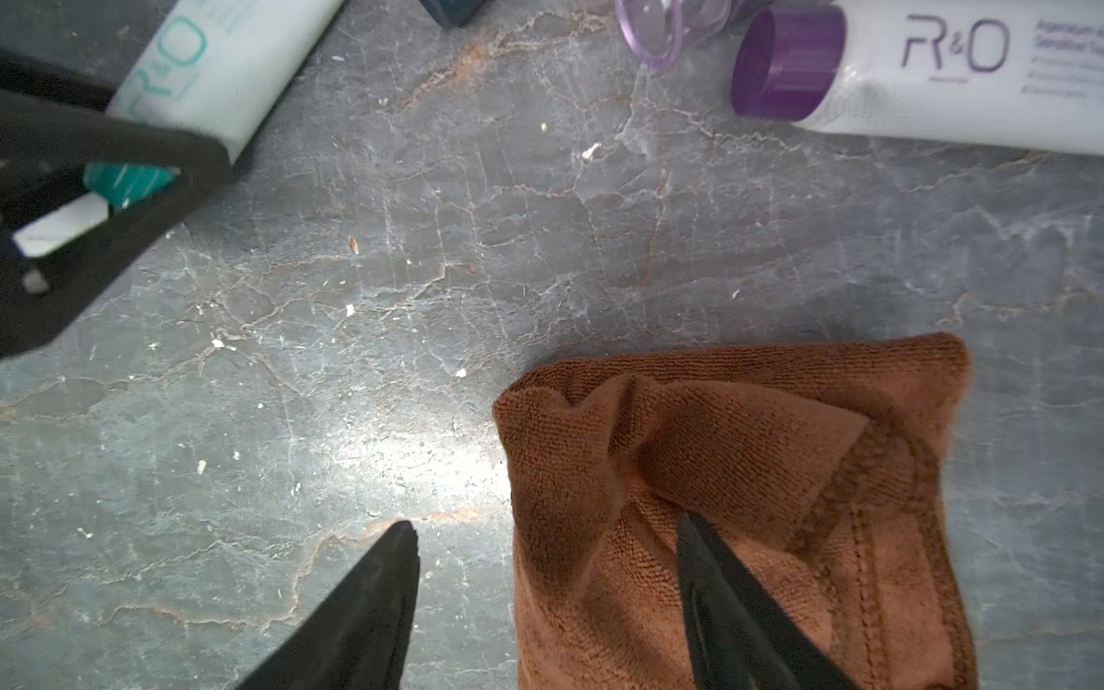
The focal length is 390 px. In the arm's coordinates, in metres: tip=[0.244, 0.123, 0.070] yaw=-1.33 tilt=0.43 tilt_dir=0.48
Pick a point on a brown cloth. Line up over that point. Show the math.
Brown cloth: pixel (777, 431)
Spot straight below the gripper: (554, 514)
Error right in the picture ~ 0.063 m
Error up in the picture ~ 0.026 m
Picture right, in the arm's axes = (cos(yaw), sin(yaw)) = (cos(-1.33), sin(-1.33)) = (0.238, -0.971)
Picture up, in the arm's axes = (-sin(yaw), cos(yaw)) = (0.971, 0.238)
Move = error right * picture right + error up * picture up = 0.063 * (0.238, -0.971) + 0.026 * (0.971, 0.238) = (0.040, -0.055) m
Goal = tip + move = (0.244, 0.123) + (0.040, -0.055) = (0.284, 0.068) m
Length of the move = sqrt(0.040**2 + (-0.055)**2) = 0.068 m
Lined up before moving (within 0.02 m)? 0.068 >= 0.02, so no
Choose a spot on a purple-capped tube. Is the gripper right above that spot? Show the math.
Purple-capped tube: pixel (895, 71)
Spot straight below the gripper: (554, 514)
Error right in the picture ~ 0.094 m
Error up in the picture ~ 0.120 m
Picture right, in the arm's axes = (cos(yaw), sin(yaw)) = (cos(-1.33), sin(-1.33)) = (0.238, -0.971)
Picture up, in the arm's axes = (-sin(yaw), cos(yaw)) = (0.971, 0.238)
Move = error right * picture right + error up * picture up = 0.094 * (0.238, -0.971) + 0.120 * (0.971, 0.238) = (0.139, -0.063) m
Goal = tip + move = (0.244, 0.123) + (0.139, -0.063) = (0.383, 0.060) m
Length of the move = sqrt(0.139**2 + (-0.063)**2) = 0.153 m
Lined up (within 0.02 m)? 0.153 >= 0.02, so no
